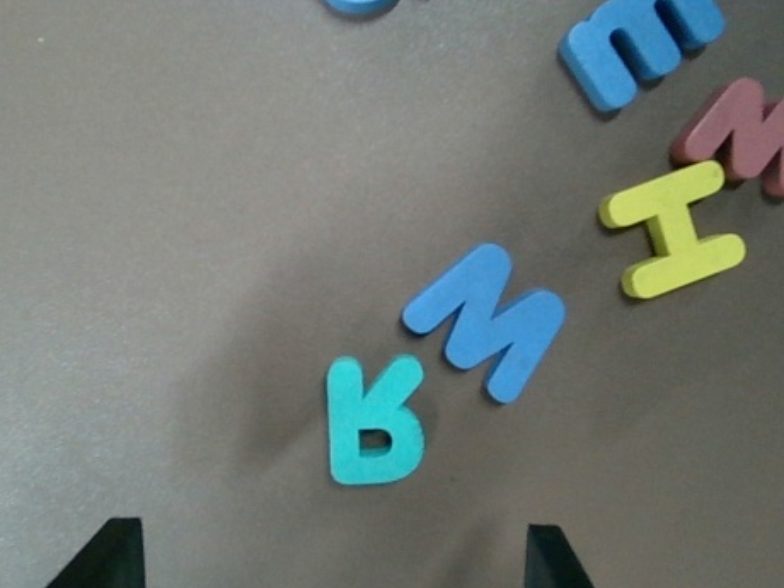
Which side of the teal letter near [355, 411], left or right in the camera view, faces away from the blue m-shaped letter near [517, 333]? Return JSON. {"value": "left"}
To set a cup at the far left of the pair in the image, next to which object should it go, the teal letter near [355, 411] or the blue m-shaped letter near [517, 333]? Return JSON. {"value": "the teal letter"}
